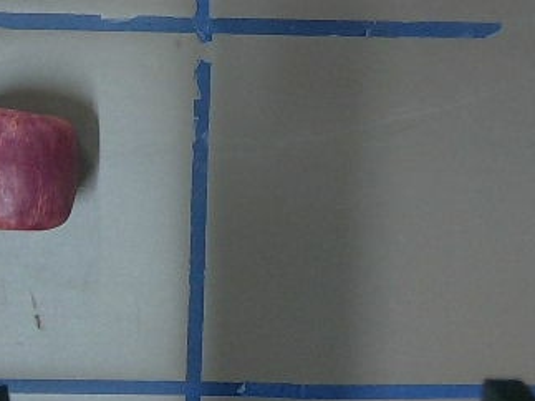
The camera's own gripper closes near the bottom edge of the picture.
1. The maroon apple near column 14, row 159, left or right of the fingertips, and how much?
That's 10.7 cm left.
2. how far do the fingers have to go forward to get to the maroon apple near column 14, row 159
26.7 cm more.
